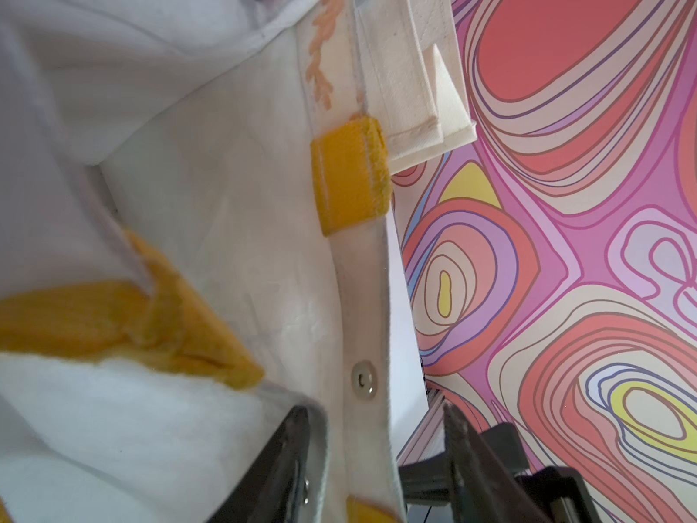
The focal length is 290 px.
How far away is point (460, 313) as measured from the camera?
582 millimetres

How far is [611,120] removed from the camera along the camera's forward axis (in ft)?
1.24

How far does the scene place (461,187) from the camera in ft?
1.75

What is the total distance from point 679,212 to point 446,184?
330 millimetres

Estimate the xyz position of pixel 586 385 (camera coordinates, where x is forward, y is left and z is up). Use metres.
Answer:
(0.459, -0.400, -0.195)

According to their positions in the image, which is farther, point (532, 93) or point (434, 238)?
point (434, 238)

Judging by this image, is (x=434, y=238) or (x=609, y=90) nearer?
(x=609, y=90)

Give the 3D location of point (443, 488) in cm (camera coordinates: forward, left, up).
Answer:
(14.8, -4.9, -10.9)

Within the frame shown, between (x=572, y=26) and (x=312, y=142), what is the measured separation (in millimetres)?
493

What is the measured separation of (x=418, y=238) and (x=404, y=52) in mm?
483

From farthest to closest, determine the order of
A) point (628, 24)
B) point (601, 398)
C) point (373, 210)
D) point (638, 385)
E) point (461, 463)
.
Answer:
point (601, 398), point (638, 385), point (628, 24), point (373, 210), point (461, 463)

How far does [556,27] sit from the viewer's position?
0.40 metres

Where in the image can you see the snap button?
[363,379]

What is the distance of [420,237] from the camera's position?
0.61 metres

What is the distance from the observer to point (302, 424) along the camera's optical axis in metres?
0.09

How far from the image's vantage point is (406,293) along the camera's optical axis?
0.56m

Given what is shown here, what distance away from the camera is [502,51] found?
1.472ft

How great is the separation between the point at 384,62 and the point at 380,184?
2.98 inches
